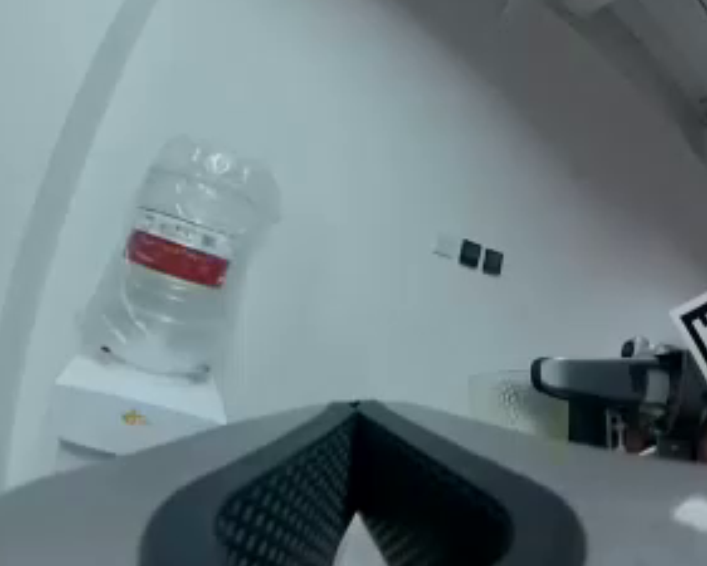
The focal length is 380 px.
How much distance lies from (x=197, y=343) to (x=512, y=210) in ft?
4.247

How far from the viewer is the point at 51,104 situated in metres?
0.602

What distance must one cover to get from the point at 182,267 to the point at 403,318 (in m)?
0.837

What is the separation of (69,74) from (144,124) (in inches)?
11.81

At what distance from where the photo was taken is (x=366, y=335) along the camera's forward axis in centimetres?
124.1

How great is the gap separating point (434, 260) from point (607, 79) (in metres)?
1.568

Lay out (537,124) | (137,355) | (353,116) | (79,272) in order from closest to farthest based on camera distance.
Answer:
(137,355), (79,272), (353,116), (537,124)

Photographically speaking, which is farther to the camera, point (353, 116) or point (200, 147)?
point (353, 116)

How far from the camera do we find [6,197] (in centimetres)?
58.1

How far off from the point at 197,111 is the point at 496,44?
1301 millimetres

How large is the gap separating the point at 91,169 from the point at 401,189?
3.206ft

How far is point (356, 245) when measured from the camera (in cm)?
121.2

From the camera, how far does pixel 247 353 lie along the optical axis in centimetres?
108.0

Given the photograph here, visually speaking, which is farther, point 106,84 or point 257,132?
point 257,132

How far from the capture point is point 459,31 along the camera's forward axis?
1.342 metres

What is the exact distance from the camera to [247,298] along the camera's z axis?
107.3 cm

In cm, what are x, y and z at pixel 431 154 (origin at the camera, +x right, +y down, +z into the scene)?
(28.9, -45.4, 131.4)

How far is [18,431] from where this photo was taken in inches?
31.47

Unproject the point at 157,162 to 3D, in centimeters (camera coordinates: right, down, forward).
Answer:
(-37.6, -22.7, 63.8)

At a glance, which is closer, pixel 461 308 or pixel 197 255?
pixel 197 255

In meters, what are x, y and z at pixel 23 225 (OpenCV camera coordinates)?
(-0.681, -0.098, 0.606)

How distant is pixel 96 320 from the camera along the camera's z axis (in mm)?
613

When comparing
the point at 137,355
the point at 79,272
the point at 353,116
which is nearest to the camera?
the point at 137,355
